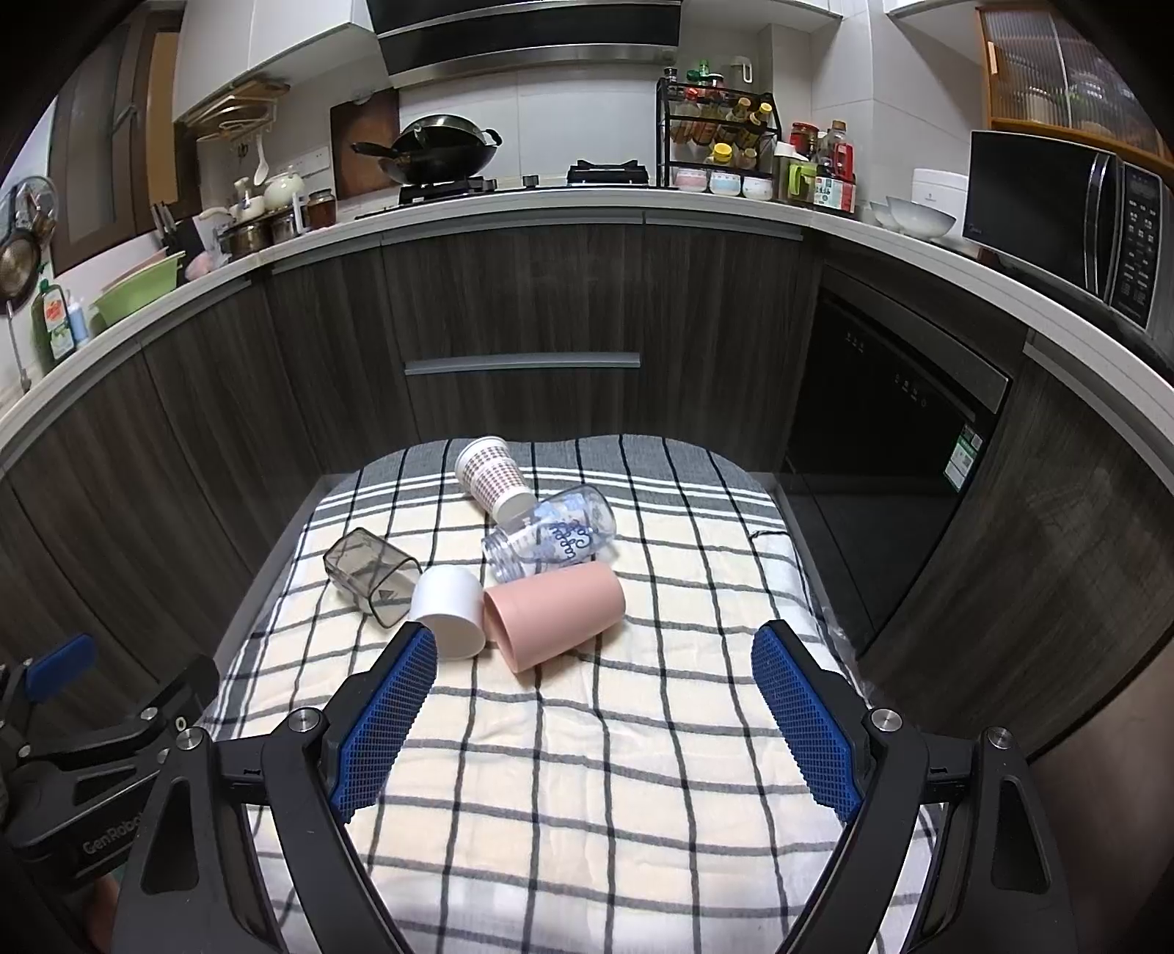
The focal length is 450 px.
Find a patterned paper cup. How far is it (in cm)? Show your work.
Position in the image: (486, 472)
Endpoints: (471, 494), (518, 468)
Span in the image = sqrt((518 - 471)^2 + (494 - 468)^2) = 54 px
Physical span: about 6.1 cm
Distance = focal length * physical span / span in the image = 450 * 6.1 / 54 = 50.8 cm
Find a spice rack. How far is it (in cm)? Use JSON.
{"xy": [666, 160], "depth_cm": 98.9}
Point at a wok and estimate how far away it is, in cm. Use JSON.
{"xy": [438, 147], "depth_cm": 81.3}
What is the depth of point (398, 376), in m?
1.059
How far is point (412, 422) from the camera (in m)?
1.145
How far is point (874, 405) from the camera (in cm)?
69.0
